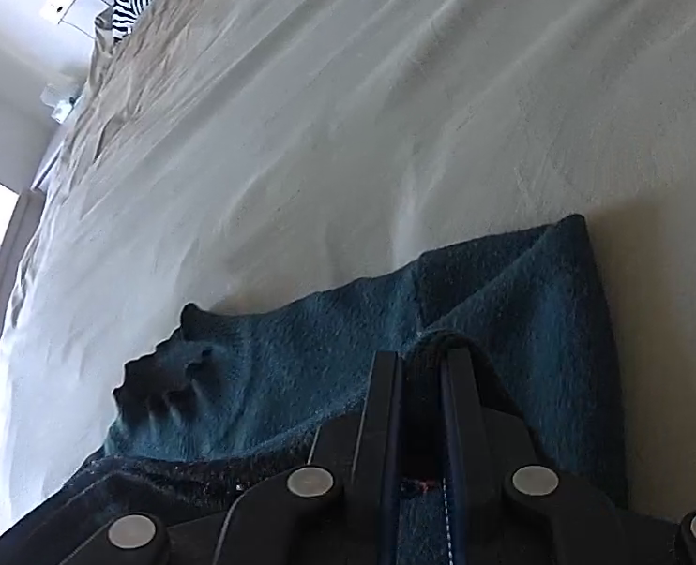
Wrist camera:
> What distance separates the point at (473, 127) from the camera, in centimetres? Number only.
27.4
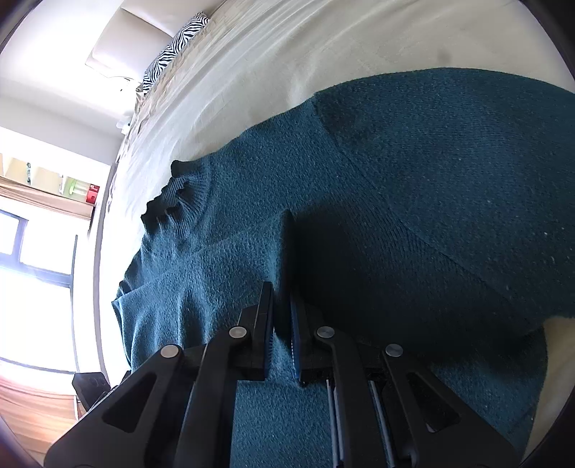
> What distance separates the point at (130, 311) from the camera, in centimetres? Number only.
23.6
